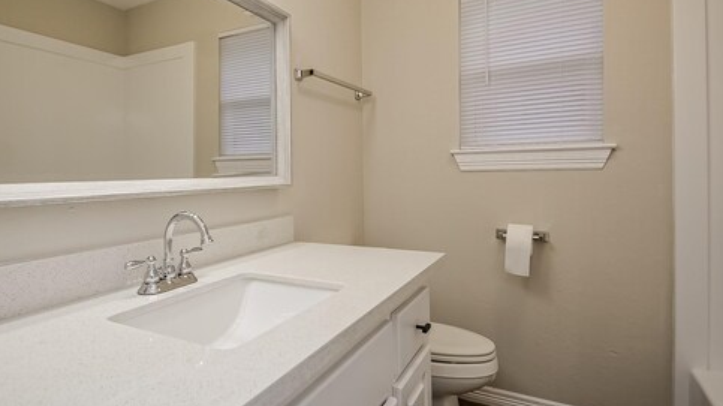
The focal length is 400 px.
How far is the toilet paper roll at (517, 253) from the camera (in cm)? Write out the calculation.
Edge pixels: (520, 224), (517, 276)
Physical size ≈ 22.3 cm
Size in pixels = sqrt((520 - 517)^2 + (276 - 224)^2) = 52 px
Depth = focal length * physical size / size in pixels = 400 * 22.3 / 52 = 171.5 cm
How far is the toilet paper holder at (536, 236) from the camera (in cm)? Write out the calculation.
Edge pixels: (494, 234), (550, 236)
Physical size ≈ 24.2 cm
Size in pixels = sqrt((550 - 494)^2 + (236 - 234)^2) = 56 px
Depth = focal length * physical size / size in pixels = 400 * 24.2 / 56 = 172.9 cm
